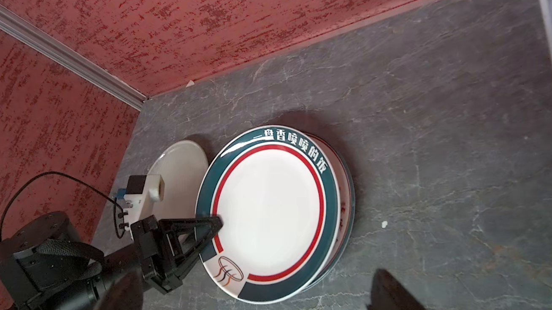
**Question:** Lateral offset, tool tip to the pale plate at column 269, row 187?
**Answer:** 28 millimeters to the right.

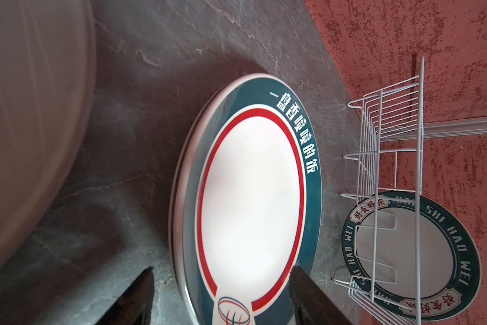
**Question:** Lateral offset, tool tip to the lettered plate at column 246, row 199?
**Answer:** 23 millimeters to the right.

